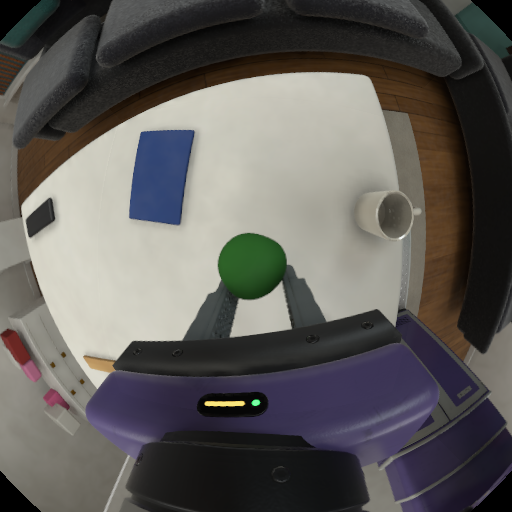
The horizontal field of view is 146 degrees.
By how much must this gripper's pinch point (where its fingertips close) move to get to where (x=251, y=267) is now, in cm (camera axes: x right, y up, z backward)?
(-0.6, 1.7, 5.5)

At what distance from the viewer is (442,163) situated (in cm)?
88.4

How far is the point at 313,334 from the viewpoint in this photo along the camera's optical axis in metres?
0.07

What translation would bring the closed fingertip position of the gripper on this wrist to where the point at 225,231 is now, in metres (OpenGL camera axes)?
(-0.048, 0.060, -0.111)

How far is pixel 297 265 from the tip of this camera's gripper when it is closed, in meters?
0.14

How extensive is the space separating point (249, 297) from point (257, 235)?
0.04m

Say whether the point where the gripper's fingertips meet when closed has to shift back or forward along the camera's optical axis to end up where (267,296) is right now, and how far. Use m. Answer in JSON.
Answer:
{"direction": "forward", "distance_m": 0.137}

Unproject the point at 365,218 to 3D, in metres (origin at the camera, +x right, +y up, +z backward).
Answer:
(0.148, 0.051, -0.241)

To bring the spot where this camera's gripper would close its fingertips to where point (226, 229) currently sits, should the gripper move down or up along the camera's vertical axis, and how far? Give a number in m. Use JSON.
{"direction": "up", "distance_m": 0.063}

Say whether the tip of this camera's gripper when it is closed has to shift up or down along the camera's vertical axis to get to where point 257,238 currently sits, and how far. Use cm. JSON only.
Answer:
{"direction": "up", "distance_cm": 3.6}

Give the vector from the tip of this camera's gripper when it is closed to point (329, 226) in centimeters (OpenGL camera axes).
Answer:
(10.8, 6.8, -10.3)

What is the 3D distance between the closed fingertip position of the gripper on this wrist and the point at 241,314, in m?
0.17

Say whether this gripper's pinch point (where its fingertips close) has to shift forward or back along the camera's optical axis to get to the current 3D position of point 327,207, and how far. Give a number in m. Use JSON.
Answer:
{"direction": "forward", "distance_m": 0.096}

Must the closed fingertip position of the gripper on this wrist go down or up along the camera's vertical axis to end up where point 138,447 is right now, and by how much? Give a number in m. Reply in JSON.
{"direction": "down", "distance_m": 0.033}

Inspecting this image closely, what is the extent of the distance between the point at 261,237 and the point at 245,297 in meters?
0.04

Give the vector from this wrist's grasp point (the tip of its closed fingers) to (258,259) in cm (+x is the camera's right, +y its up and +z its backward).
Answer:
(-0.1, 2.2, 5.5)

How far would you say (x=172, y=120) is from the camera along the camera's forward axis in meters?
0.25

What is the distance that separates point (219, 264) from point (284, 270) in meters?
0.05

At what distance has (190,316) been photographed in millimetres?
338

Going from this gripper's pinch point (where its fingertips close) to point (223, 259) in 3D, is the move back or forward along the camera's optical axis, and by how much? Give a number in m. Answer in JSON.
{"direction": "back", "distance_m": 0.042}
